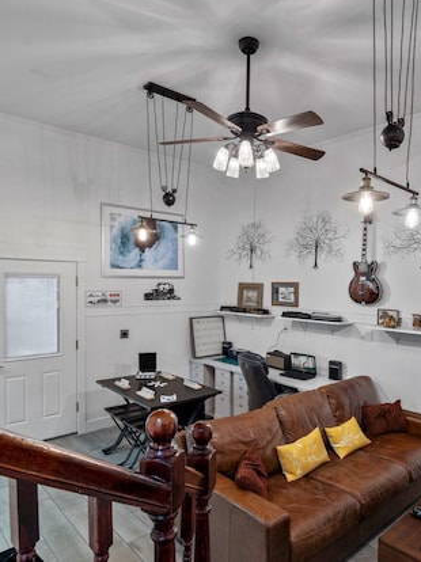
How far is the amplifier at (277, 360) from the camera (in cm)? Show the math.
Edges: (264, 359), (290, 359)
Actual span ≈ 31.3 cm
Span in the image = 290 - 264 = 26 px
Focal length ≈ 390 px
Depth = focal length * actual span / span in the image = 390 * 31.3 / 26 = 469.5 cm
